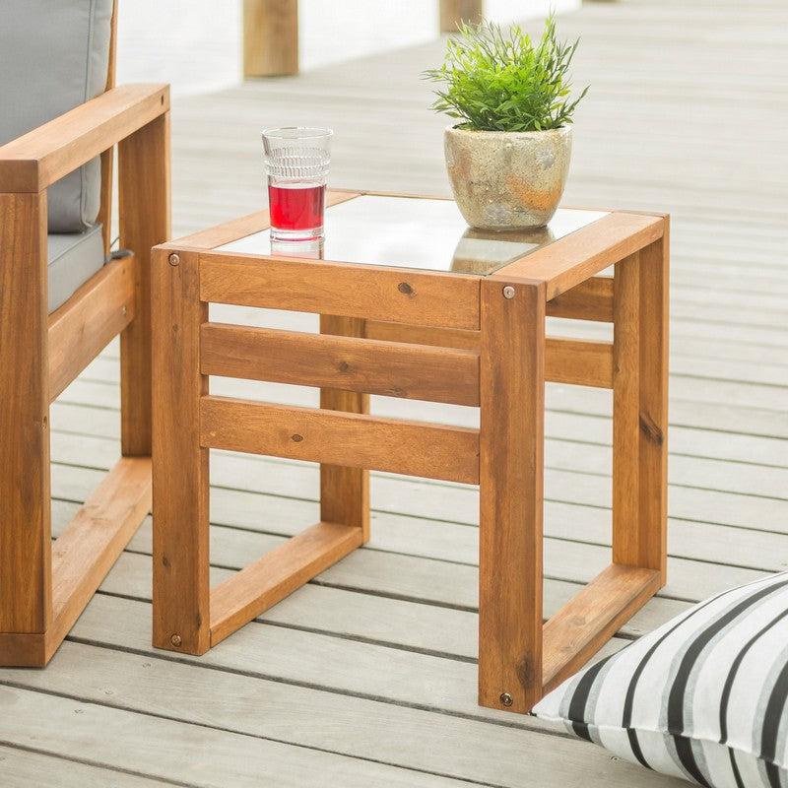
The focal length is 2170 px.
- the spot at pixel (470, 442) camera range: 8 feet.
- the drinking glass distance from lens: 8 feet.
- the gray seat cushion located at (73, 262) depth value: 9 feet.
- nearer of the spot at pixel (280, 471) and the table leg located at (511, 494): The table leg located at (511, 494).
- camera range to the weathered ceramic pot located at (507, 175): 8 feet.
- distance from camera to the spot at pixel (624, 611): 9 feet.
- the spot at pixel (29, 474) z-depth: 8 feet.
